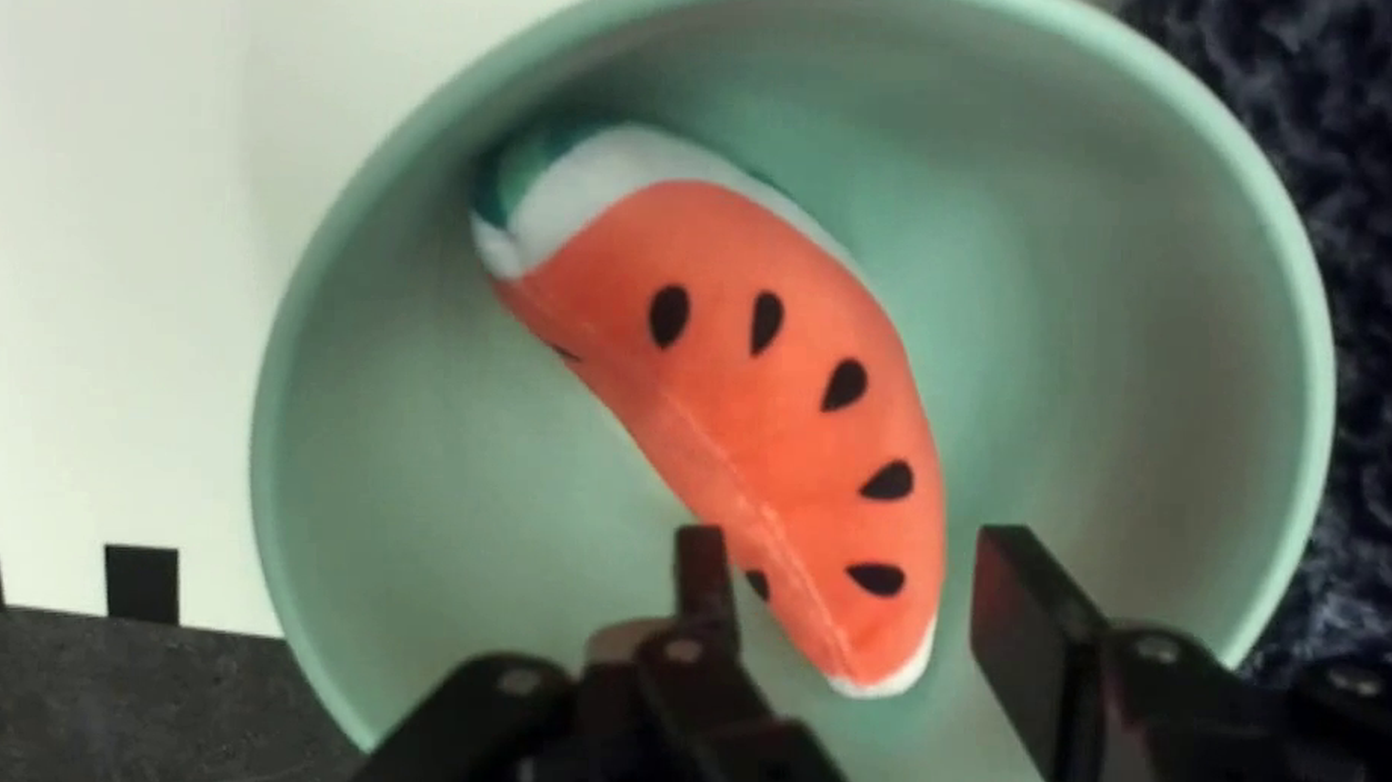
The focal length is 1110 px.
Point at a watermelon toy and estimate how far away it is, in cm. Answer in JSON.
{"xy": [760, 366], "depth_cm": 19.3}
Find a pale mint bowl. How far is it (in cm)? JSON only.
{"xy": [321, 366], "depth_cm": 16.8}
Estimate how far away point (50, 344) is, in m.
0.244
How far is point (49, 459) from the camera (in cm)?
25.8
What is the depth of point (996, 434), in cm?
23.6
